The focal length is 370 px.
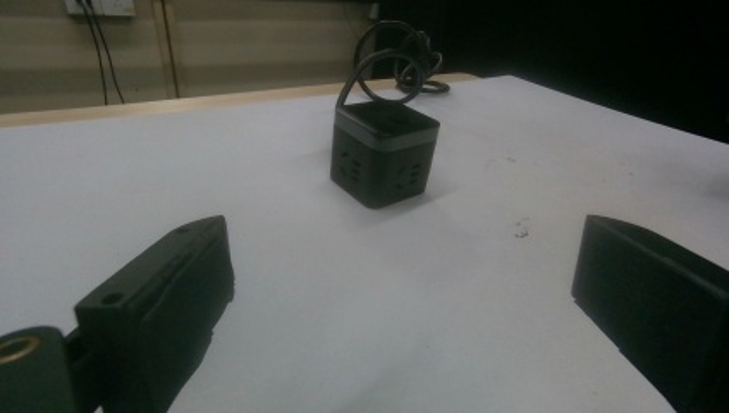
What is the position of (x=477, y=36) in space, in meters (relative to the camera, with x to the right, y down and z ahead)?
(0.325, -0.492, 1.076)

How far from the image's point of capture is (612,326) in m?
0.079

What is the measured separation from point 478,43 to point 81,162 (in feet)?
3.484

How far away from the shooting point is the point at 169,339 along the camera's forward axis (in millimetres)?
61

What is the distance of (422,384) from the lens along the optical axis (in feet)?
0.528

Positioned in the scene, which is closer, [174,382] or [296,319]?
[174,382]

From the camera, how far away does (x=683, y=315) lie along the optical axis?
64 millimetres

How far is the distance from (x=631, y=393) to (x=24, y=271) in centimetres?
29.8

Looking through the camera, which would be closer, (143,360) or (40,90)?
(143,360)

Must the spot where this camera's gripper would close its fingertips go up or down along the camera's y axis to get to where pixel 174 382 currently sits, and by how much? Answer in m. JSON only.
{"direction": "down", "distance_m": 0.023}

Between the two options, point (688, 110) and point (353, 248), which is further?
point (688, 110)

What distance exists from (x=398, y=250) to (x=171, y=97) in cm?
144.5

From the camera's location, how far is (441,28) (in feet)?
3.977

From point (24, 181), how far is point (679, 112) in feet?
3.050

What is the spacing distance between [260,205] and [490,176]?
7.95 inches

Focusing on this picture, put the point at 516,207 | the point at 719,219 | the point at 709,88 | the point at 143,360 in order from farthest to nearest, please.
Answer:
the point at 709,88
the point at 719,219
the point at 516,207
the point at 143,360

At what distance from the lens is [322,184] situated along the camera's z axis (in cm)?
28.7

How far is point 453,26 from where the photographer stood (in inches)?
45.81

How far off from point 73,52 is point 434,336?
1426 millimetres

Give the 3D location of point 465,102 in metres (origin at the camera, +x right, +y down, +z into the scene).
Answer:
(0.135, -0.141, 0.504)

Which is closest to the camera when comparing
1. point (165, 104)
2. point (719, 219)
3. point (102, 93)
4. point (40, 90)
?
point (719, 219)

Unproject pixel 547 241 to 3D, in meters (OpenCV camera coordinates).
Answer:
(0.128, 0.024, 0.261)

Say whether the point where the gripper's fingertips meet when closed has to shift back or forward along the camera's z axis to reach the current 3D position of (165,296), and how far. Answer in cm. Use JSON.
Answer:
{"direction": "back", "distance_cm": 5.3}

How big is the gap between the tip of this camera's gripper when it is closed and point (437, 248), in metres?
0.133

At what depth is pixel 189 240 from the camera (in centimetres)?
7.3

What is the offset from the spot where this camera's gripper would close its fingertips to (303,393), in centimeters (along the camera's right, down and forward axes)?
(-3.5, 6.9, 3.8)

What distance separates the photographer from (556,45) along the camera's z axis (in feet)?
2.824
